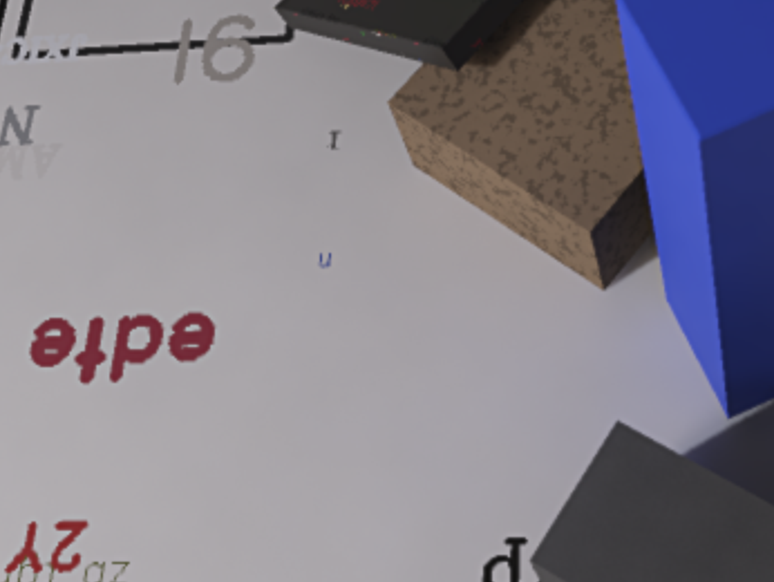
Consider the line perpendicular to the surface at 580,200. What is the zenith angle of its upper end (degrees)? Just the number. 0
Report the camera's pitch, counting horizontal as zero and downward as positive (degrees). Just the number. 61
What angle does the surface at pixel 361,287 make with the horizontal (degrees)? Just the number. 0
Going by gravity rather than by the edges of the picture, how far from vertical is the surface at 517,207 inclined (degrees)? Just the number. 0
